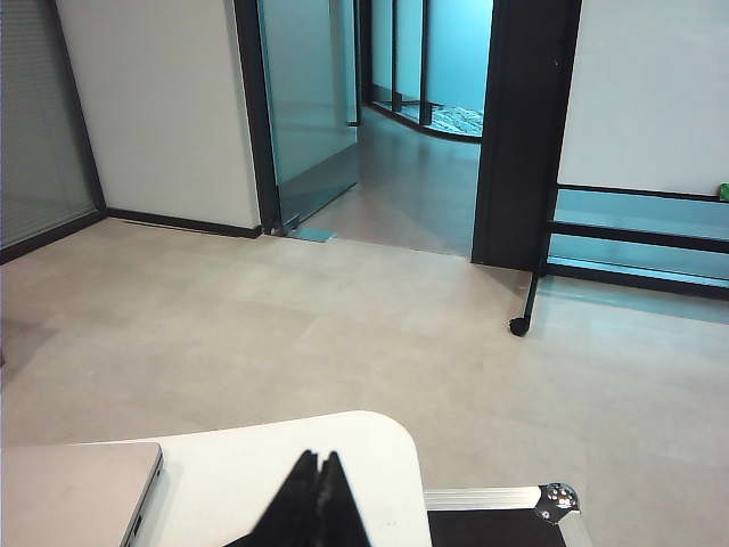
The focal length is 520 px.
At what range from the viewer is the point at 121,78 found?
8.095 feet

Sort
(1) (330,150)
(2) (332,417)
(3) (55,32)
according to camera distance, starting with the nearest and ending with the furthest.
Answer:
(2) (332,417) < (3) (55,32) < (1) (330,150)

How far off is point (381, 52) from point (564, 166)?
3.058 metres

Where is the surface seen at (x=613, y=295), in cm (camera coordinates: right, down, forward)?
(94.4, 9.3, 202.8)

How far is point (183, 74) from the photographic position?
2.338 metres

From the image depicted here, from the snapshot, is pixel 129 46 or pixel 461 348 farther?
pixel 129 46

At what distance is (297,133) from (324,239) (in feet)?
1.831

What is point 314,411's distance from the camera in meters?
1.456

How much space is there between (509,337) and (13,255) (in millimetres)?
2257

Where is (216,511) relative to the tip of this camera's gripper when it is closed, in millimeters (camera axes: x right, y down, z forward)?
(-101, 133, 275)

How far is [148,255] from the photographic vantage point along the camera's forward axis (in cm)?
243.1

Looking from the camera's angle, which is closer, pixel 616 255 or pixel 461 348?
pixel 461 348

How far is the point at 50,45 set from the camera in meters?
2.453

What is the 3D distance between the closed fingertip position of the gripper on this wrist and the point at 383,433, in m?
0.355

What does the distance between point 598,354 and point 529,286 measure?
477 millimetres

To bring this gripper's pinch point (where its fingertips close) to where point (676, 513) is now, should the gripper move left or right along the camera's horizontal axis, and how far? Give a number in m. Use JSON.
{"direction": "right", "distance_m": 0.687}

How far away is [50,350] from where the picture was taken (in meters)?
1.743

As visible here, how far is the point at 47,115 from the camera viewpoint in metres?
2.498

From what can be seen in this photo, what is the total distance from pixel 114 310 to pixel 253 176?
89.4 cm

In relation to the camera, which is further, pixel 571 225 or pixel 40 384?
pixel 571 225

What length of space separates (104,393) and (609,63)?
1791mm

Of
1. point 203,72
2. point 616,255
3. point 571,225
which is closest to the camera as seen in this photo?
point 571,225

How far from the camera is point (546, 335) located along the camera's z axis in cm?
178.5

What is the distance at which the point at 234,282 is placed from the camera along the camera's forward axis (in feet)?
7.141

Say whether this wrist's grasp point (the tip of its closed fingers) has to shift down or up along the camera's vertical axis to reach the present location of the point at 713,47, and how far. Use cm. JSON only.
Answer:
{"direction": "up", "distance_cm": 65.9}

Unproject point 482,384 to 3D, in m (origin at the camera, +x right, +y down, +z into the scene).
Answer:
(0.333, 0.338, 1.555)

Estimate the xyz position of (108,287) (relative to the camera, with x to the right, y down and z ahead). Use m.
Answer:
(-1.084, 0.066, 2.150)
